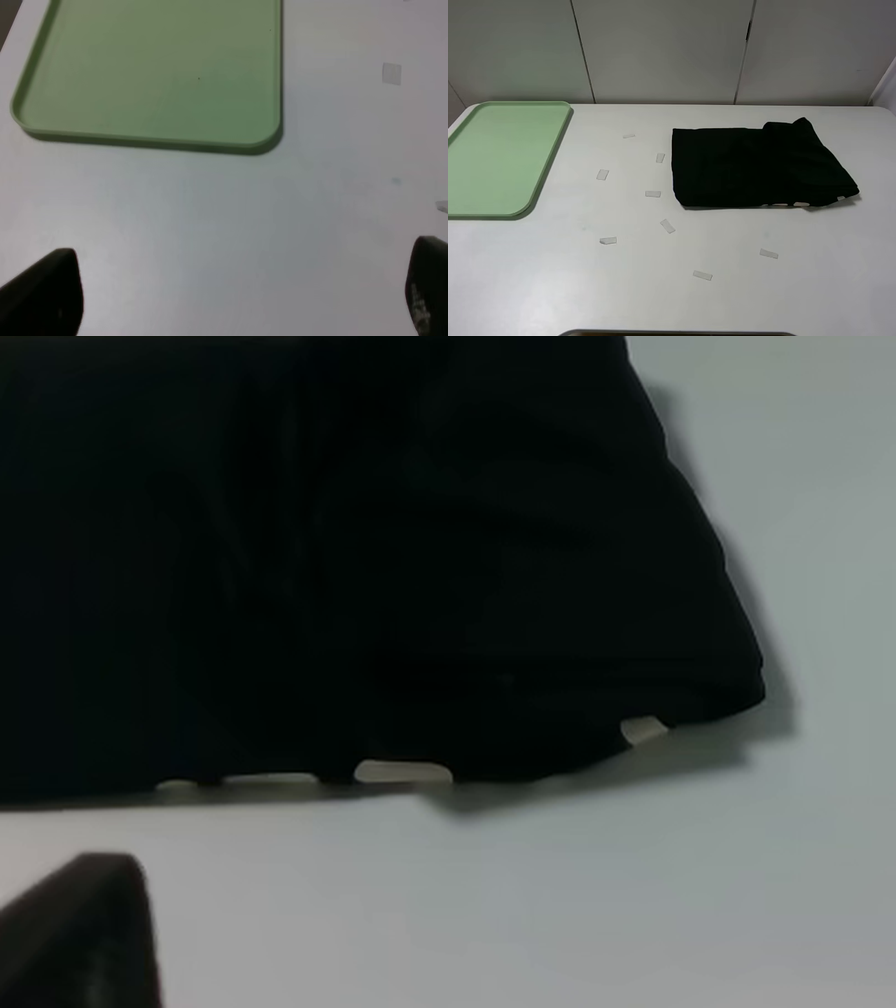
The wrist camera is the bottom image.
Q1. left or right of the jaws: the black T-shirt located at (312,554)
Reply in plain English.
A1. Horizontally, the black T-shirt located at (312,554) is offset from the gripper to the left.

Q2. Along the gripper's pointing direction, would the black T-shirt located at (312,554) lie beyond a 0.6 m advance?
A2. no

